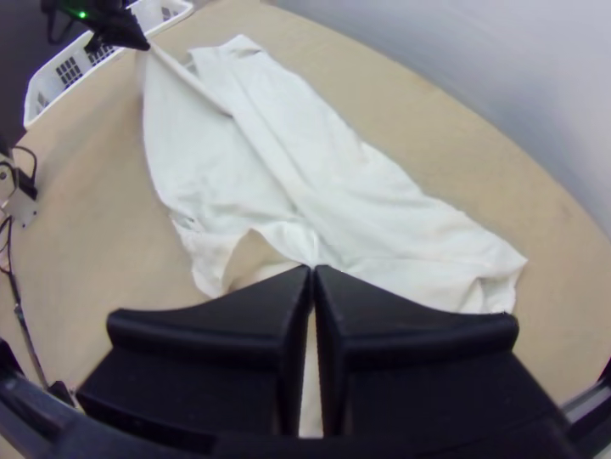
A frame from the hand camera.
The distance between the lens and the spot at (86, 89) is 46.3 centimeters.
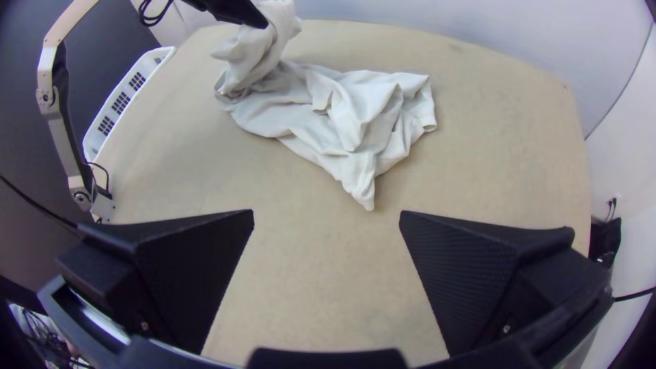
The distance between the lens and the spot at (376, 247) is 26.0 centimeters.
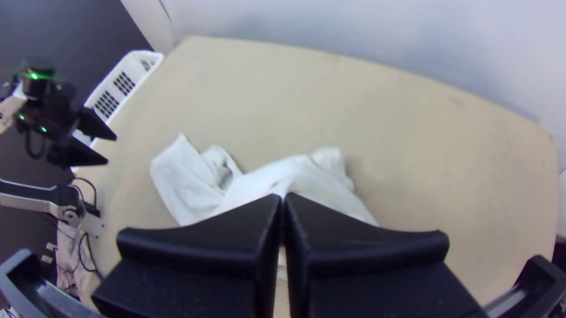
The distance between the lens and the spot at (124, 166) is 52.0 centimeters.
